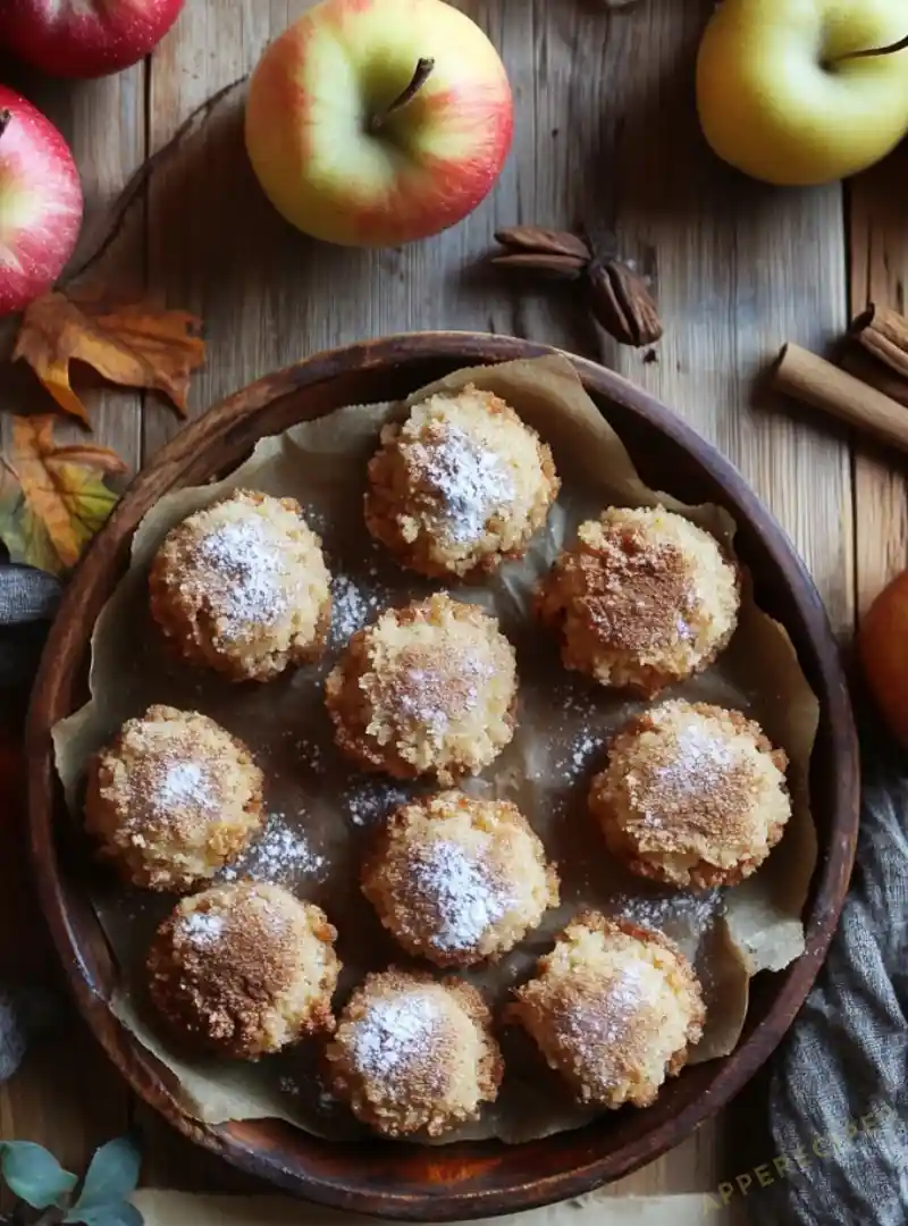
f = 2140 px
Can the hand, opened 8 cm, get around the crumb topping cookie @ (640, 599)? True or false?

true

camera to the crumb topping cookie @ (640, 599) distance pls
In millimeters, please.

approx. 607 mm

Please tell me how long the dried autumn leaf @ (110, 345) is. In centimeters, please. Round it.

approx. 6 cm

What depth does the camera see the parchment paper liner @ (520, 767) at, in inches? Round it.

approx. 25 in

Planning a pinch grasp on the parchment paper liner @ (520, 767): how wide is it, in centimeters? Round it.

approx. 22 cm

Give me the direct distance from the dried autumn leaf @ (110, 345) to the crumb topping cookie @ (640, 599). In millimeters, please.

approx. 178 mm

